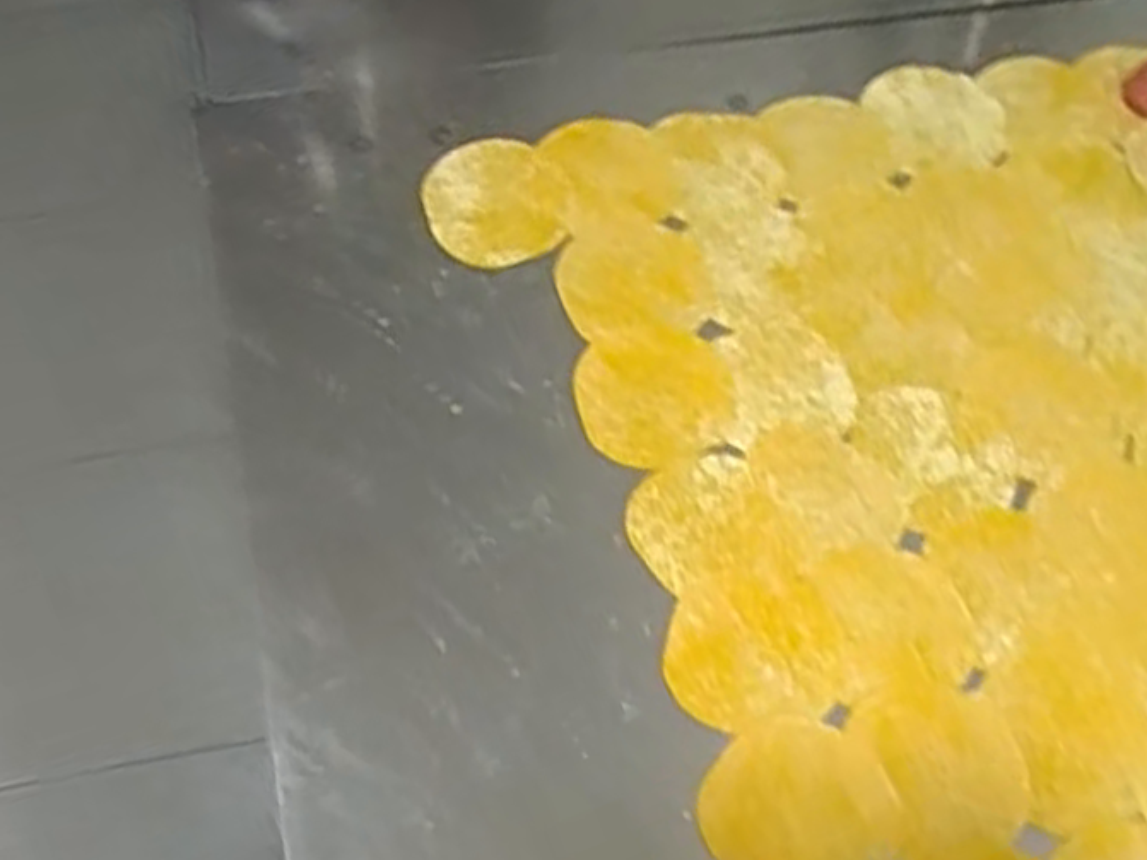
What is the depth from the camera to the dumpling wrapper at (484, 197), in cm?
69.9
